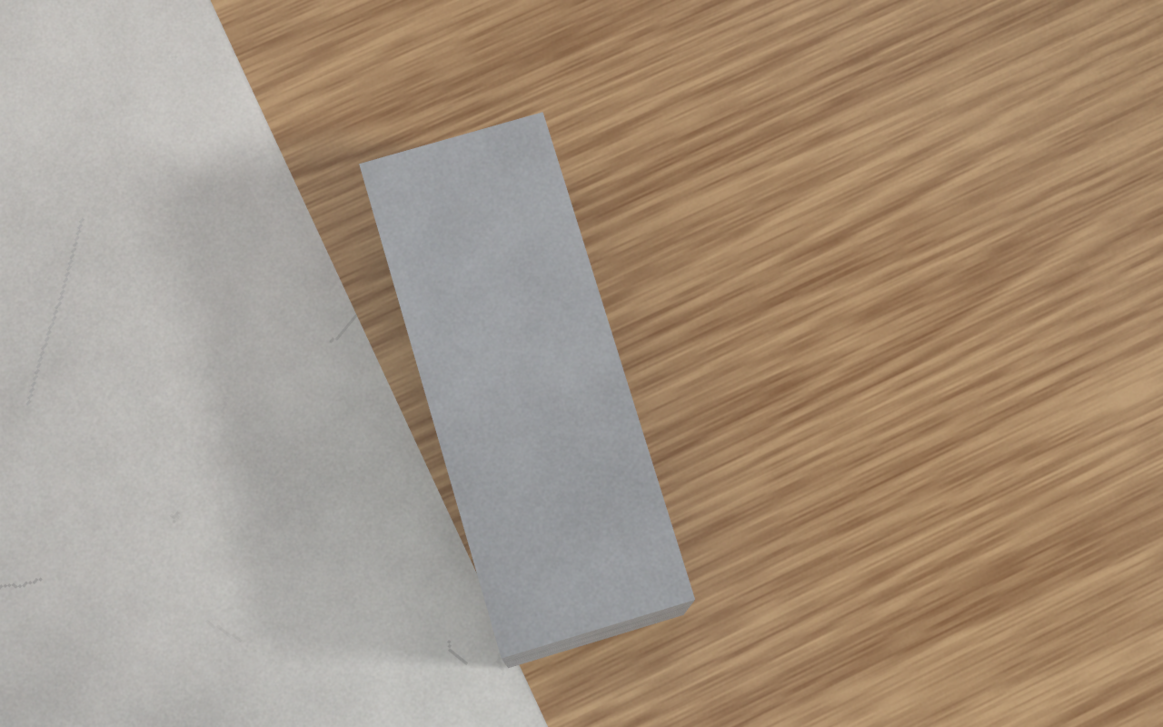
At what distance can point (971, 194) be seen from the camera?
0.403 metres

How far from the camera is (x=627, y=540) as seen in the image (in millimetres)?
349

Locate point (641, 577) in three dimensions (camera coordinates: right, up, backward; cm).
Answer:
(1.1, -4.1, -34.7)

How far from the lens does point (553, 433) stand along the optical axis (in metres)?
0.353

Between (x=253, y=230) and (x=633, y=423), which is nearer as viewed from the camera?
(x=633, y=423)

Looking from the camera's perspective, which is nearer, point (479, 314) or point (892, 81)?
point (479, 314)

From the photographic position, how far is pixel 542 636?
0.345 meters

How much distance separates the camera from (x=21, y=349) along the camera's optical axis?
395 mm

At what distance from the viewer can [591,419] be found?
0.354m

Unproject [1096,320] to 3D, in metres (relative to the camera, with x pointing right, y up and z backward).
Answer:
(0.113, 0.009, -0.397)

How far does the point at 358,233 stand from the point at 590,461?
85 mm

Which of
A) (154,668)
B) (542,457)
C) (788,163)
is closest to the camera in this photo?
(542,457)

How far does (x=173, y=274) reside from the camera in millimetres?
398

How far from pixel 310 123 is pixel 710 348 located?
10.3 cm

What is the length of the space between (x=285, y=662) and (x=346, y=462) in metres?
0.044

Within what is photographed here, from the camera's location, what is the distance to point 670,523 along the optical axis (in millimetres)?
350

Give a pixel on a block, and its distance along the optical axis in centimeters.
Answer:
[526,391], 35.5 centimeters

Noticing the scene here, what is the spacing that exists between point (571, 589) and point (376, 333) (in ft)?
0.268
